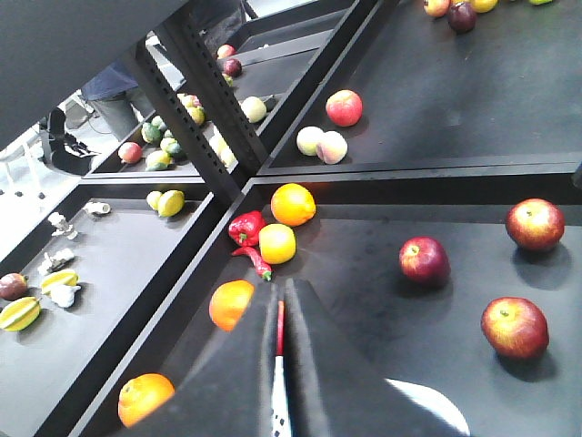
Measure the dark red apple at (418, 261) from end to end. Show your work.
Real span: about 7.5 cm
Edges: (399, 261), (448, 261)
Span in the image = 448 - 399 = 49 px
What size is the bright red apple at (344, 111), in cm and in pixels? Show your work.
Real span: about 9.8 cm
Edges: (344, 89), (344, 126)
Span in the image = 126 - 89 = 37 px
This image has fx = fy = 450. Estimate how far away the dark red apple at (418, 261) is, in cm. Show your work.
Depth = focal length * real span / span in the image = 450 * 7.5 / 49 = 68.9 cm
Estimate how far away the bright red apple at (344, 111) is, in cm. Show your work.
Depth = focal length * real span / span in the image = 450 * 9.8 / 37 = 119.2 cm
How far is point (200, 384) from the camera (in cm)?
7.1
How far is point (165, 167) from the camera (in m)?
1.507
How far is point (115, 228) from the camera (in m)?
1.399
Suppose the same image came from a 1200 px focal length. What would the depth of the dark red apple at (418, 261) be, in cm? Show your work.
Depth = focal length * real span / span in the image = 1200 * 7.5 / 49 = 183.7 cm
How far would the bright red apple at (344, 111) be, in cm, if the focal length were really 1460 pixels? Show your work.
Depth = focal length * real span / span in the image = 1460 * 9.8 / 37 = 386.7 cm
